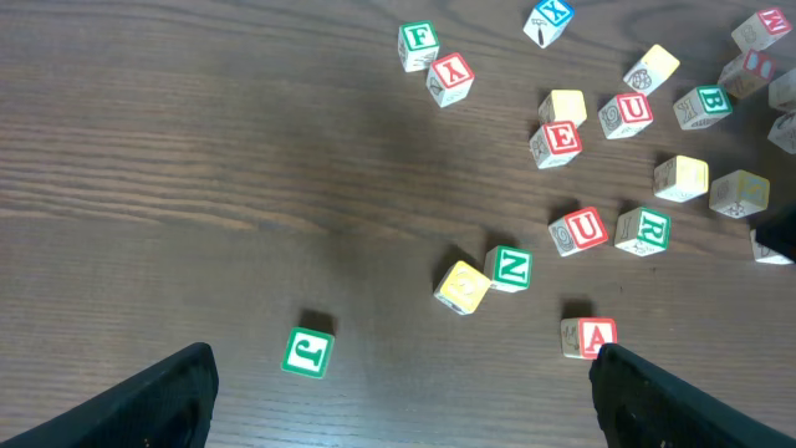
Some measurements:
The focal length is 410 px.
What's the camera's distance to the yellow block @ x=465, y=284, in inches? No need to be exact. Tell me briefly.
I'd say 12 inches.

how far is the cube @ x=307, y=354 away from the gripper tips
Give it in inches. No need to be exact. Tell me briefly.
That's about 8 inches.

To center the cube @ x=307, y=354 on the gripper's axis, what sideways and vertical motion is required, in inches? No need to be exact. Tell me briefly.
Go 3 inches to the left and 5 inches down.

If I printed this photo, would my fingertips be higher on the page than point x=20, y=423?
Yep.

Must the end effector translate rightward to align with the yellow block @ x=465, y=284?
yep

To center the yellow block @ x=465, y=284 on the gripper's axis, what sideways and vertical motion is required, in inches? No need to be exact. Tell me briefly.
Go 2 inches to the right and 4 inches down.

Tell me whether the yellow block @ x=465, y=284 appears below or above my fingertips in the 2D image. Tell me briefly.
The yellow block @ x=465, y=284 appears above the fingertips in the 2D image.

